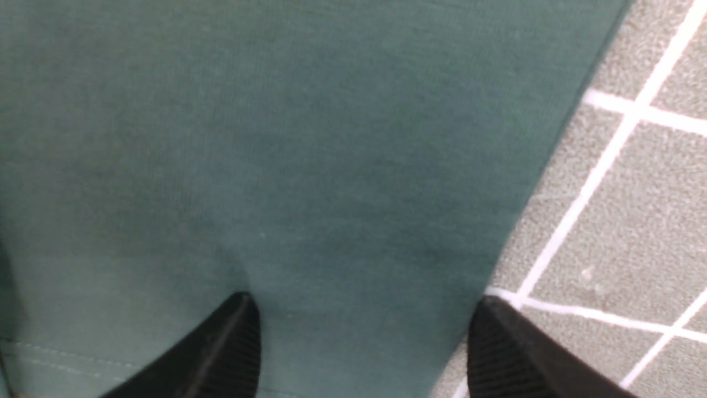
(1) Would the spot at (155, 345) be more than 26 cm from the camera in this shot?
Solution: No
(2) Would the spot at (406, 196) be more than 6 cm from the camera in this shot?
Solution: Yes
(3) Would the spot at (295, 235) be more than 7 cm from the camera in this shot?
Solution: Yes
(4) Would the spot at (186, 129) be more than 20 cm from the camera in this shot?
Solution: No
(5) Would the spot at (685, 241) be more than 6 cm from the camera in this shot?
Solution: Yes
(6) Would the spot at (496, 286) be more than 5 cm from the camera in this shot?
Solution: Yes
